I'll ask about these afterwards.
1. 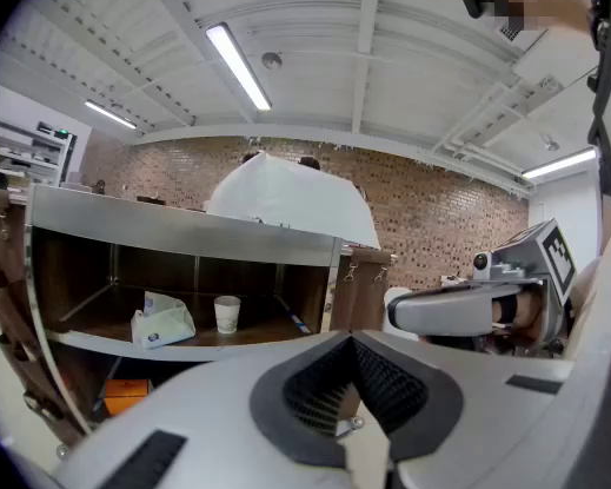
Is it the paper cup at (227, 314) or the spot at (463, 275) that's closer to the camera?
the paper cup at (227, 314)
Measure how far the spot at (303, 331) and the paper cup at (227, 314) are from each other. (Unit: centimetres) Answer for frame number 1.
23.7 centimeters
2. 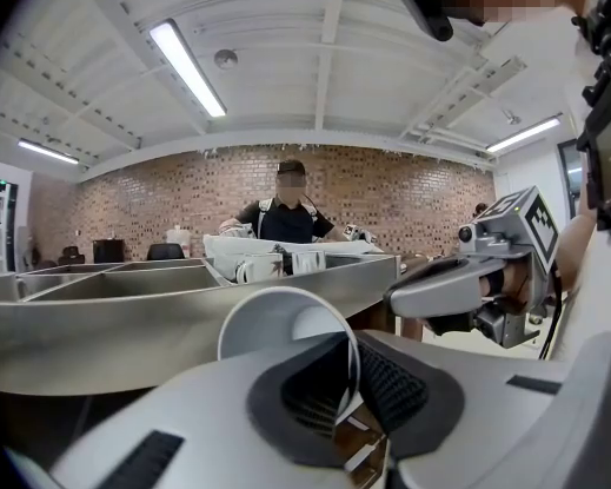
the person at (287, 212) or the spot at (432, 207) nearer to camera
the person at (287, 212)
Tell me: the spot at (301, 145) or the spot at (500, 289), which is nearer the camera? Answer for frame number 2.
the spot at (500, 289)
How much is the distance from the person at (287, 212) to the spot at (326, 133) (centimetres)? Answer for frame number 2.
178.9 centimeters
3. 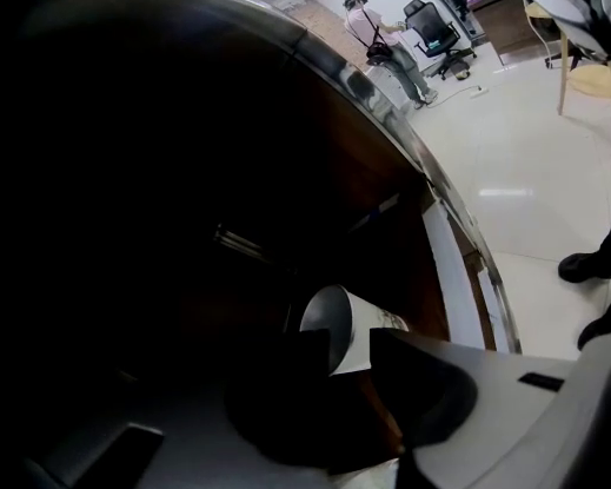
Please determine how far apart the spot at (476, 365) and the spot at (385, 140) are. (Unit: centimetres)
23.9 centimeters
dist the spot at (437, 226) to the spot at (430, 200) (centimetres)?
3.1 centimeters
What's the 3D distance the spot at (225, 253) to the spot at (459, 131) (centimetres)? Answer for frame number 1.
278.6 centimeters
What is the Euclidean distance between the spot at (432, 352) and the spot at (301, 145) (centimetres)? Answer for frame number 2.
252.0 centimeters
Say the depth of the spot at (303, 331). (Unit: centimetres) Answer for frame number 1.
54.4 centimeters
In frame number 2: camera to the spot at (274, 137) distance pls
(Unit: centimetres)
211.4 centimeters
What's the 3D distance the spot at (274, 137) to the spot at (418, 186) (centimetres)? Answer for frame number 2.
226.2 centimeters
